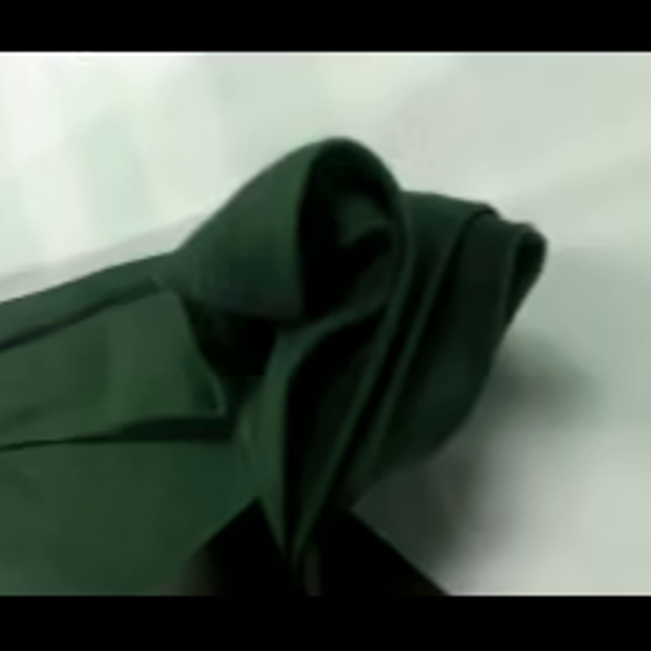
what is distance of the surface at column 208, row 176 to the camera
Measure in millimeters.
About 228 mm.
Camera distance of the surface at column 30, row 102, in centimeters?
About 27.5 cm.
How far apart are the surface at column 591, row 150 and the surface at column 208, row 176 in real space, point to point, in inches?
About 4.5 in.
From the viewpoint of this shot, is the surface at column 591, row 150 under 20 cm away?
Yep.
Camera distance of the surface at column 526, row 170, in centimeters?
About 16.8 cm.
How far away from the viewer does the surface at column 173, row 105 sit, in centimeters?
About 22.9 cm.
